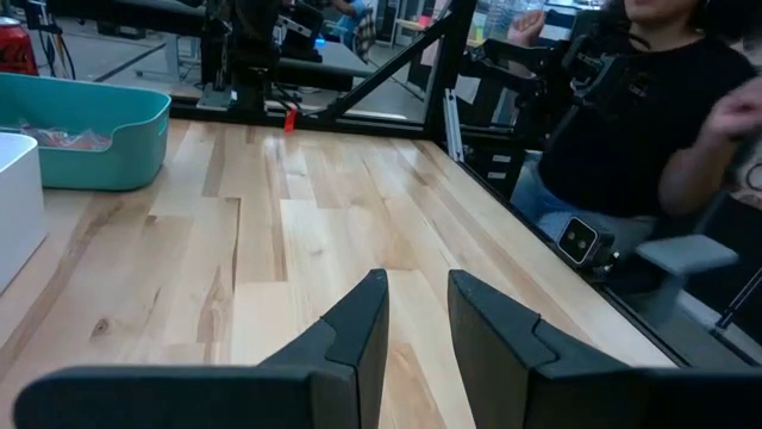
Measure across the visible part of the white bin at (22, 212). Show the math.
Physical size ≈ 10.2 cm
Edge pixels: (23, 136), (23, 265)
Apparent size = 265 − 136 = 129 px
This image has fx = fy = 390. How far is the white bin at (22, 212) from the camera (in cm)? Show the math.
Depth = focal length × physical size / apparent size = 390 × 10.2 / 129 = 30.8 cm
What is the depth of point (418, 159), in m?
0.682
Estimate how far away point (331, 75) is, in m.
1.016
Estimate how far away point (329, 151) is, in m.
0.632
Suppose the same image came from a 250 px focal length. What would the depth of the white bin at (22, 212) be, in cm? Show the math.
Depth = focal length × physical size / apparent size = 250 × 10.2 / 129 = 19.8 cm
